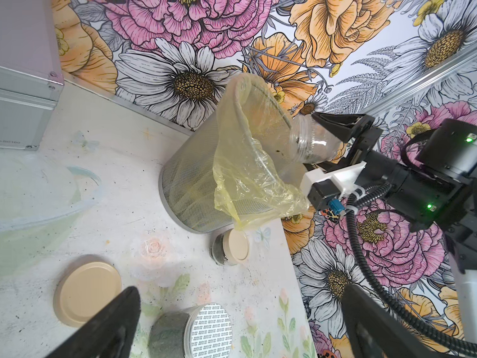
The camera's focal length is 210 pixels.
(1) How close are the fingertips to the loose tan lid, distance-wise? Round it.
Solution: approx. 32 cm
